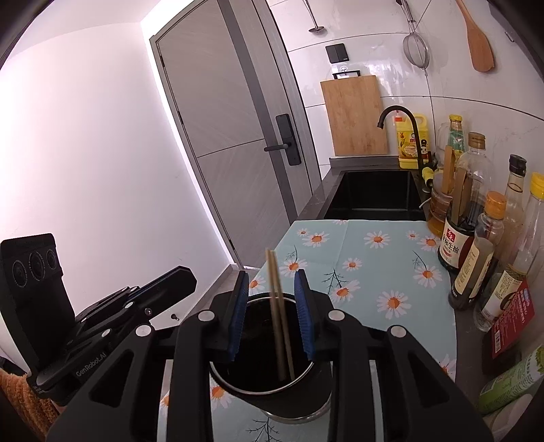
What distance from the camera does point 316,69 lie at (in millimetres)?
726

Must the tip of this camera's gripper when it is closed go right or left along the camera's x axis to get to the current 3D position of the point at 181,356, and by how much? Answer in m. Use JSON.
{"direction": "left", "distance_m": 0.030}

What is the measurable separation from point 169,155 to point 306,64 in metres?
1.091

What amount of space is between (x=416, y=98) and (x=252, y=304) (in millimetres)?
961

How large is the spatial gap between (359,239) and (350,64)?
0.750 metres

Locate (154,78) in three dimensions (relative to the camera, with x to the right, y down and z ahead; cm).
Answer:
(-85.4, -108.6, 108.0)

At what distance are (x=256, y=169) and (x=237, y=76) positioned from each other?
0.577m

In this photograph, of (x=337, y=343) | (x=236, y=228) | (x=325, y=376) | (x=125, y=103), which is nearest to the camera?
(x=337, y=343)

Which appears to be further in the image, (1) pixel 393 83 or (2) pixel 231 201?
(2) pixel 231 201

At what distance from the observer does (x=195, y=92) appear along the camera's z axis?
42.36 inches

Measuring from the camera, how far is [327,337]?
0.230ft

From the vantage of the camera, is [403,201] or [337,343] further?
[403,201]

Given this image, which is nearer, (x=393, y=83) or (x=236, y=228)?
(x=393, y=83)

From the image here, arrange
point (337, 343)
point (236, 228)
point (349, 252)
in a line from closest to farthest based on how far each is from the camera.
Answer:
1. point (337, 343)
2. point (349, 252)
3. point (236, 228)

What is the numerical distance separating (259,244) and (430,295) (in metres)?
1.384

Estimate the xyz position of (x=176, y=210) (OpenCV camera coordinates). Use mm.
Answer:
(-682, -107, 1420)

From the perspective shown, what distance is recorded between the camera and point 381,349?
61mm

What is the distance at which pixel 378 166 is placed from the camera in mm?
808

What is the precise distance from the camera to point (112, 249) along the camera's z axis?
1.010 meters

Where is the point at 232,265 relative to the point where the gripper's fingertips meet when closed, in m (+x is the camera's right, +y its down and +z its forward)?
(-0.354, 0.332, 1.789)

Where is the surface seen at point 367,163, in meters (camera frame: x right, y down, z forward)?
(0.441, -0.282, 0.850)

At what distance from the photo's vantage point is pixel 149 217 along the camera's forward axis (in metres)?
1.231

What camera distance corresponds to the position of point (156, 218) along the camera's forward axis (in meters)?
1.281

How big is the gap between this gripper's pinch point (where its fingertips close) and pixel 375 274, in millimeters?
319

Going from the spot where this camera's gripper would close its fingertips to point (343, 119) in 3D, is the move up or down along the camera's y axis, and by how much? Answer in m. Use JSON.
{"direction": "up", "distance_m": 0.504}

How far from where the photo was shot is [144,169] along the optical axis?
1174 mm

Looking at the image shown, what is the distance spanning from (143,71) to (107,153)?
0.684 metres
